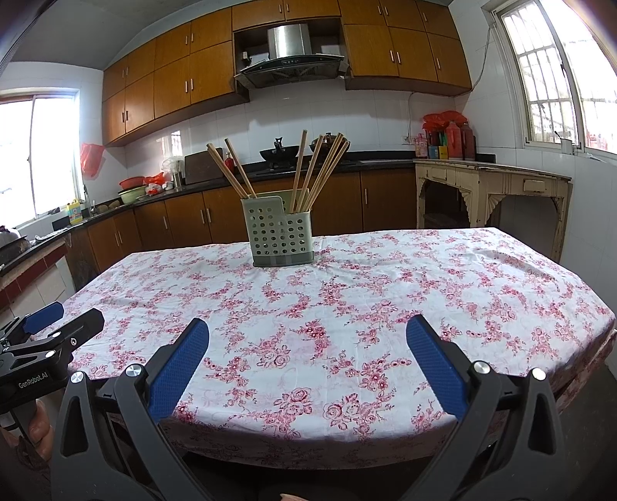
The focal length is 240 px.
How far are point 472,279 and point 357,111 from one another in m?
2.01

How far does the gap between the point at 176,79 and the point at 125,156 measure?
124.6 cm

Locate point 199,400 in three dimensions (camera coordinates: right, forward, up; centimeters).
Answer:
(-11.3, 19.3, -15.6)

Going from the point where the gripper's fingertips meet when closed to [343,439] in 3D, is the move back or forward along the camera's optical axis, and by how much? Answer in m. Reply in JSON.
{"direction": "forward", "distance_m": 0.023}

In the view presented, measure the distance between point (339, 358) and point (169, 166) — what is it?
2480 millimetres

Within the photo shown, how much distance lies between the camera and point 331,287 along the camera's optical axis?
0.39m

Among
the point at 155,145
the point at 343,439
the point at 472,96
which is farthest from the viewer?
the point at 155,145

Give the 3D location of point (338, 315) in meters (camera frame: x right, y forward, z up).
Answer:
(0.042, 0.315, -0.089)

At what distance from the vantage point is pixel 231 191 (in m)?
1.61

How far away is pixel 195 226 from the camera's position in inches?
67.35

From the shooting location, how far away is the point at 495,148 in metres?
1.34

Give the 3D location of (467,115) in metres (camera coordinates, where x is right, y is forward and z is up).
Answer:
(1.489, 1.583, 1.258)

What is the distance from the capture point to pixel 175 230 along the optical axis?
1729mm

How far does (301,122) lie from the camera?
1.93 metres

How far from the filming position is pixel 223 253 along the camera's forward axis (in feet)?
1.92

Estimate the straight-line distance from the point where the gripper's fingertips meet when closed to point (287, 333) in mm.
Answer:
178

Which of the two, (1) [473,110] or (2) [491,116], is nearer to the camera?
(2) [491,116]

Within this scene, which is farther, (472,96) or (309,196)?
(472,96)

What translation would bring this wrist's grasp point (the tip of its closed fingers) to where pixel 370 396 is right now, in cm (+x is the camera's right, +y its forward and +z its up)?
(5.8, 6.2, -10.3)

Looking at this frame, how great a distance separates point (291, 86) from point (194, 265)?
6.567ft

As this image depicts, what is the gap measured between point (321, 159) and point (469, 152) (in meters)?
1.31

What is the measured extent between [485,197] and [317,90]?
5.716 feet

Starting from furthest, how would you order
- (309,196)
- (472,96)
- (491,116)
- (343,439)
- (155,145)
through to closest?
(155,145)
(472,96)
(491,116)
(309,196)
(343,439)

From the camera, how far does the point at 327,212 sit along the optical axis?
5.394ft

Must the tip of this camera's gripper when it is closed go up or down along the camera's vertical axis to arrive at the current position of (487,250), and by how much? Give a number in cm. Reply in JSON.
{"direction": "up", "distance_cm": 3.6}

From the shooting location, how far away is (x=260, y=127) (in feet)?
6.41

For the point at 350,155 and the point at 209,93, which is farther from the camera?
the point at 350,155
